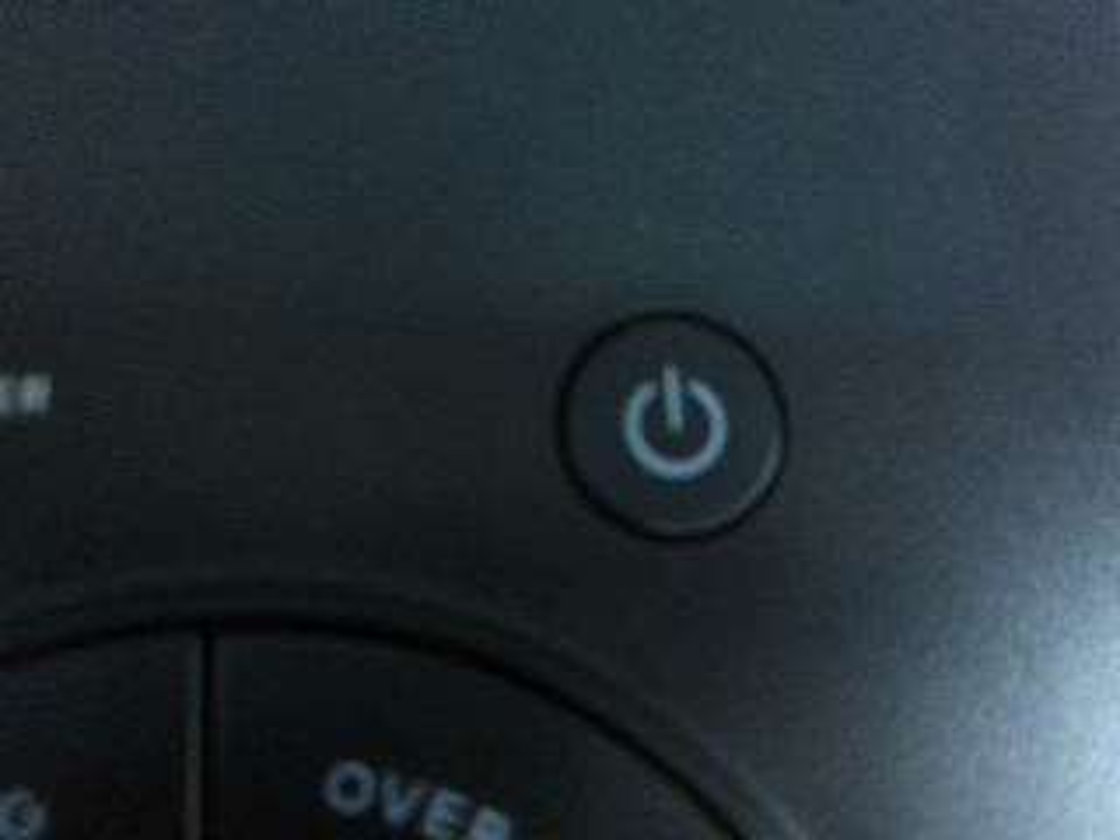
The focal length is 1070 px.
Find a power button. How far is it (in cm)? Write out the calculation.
Location: (673, 428)
Edge pixels: (565, 425), (782, 425)
Apparent span = 782 − 565 = 217 px
Physical span ≈ 1.2 cm
Depth = focal length × physical span / apparent span = 1070 × 1.2 / 217 = 5.9 cm
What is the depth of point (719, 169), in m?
0.06
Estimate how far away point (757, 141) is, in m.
0.06
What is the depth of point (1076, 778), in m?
0.06
